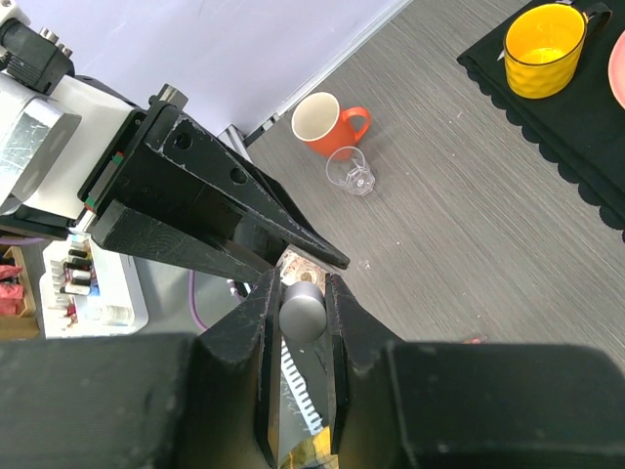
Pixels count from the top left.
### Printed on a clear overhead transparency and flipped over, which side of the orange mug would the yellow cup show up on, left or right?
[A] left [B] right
[A] left

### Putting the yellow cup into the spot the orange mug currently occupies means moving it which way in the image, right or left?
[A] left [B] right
[A] left

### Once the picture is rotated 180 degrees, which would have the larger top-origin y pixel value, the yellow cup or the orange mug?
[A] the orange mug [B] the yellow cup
[B] the yellow cup

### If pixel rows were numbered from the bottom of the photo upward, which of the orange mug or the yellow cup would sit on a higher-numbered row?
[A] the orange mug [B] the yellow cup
[B] the yellow cup

